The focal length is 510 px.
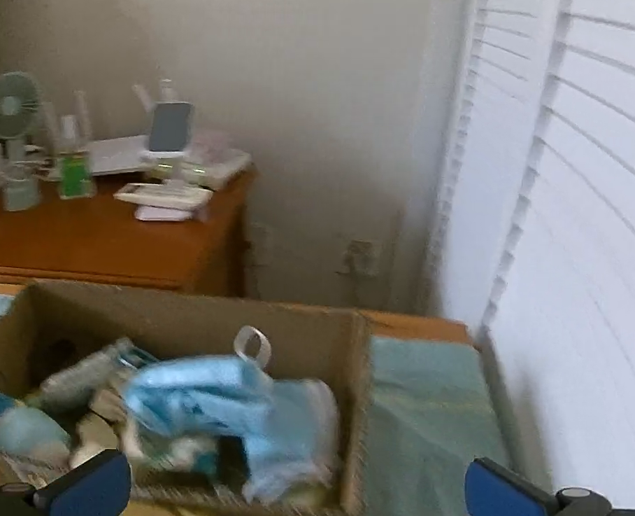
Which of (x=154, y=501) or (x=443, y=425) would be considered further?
(x=443, y=425)

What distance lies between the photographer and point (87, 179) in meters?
0.724

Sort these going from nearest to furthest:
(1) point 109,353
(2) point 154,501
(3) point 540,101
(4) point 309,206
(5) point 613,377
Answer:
(2) point 154,501 < (5) point 613,377 < (1) point 109,353 < (3) point 540,101 < (4) point 309,206

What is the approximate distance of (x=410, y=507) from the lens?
26.0 cm

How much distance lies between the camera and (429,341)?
0.399 m

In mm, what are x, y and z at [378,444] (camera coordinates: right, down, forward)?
(38, 112, 300)

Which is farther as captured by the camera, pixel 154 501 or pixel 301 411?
pixel 301 411

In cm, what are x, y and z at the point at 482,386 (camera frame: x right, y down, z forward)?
(12.0, 9.0, 35.6)

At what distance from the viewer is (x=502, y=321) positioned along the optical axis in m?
0.407

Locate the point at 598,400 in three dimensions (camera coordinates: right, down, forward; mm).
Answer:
(147, 69, 236)

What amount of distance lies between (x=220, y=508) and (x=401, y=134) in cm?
76.9

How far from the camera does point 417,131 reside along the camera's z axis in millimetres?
853

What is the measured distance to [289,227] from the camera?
97.3cm

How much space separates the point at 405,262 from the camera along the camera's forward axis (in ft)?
3.182

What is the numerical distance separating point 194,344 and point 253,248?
68.3 centimetres

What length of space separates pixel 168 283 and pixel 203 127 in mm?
418

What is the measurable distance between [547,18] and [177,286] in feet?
1.460

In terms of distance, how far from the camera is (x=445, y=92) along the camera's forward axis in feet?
2.655

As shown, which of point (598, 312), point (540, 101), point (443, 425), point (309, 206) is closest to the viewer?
point (598, 312)

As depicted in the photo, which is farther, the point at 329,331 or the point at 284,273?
the point at 284,273

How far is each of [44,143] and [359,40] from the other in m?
0.557

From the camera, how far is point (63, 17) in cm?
78.9

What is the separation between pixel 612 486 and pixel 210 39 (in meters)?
0.835
